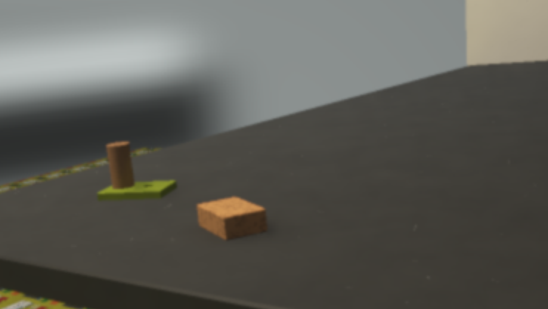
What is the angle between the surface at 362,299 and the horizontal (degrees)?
0°

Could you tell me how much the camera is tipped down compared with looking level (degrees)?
10°

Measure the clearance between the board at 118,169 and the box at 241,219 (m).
0.131 m

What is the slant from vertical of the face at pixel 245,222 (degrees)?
1°

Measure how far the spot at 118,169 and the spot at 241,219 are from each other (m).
0.235 m

